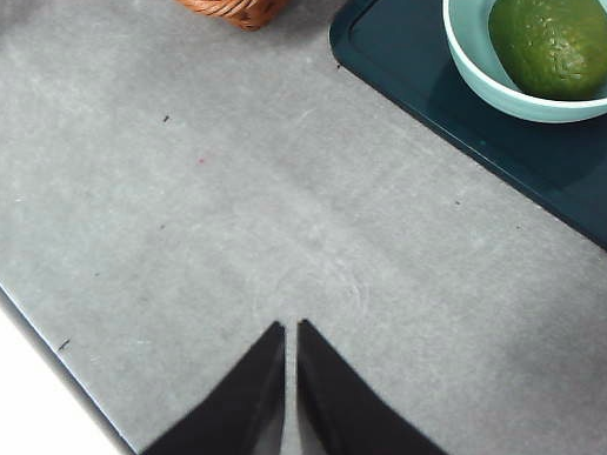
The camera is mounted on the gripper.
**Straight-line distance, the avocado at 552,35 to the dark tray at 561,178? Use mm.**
78 millimetres

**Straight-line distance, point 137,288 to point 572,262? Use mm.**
249 millimetres

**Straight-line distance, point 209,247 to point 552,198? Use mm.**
198 millimetres

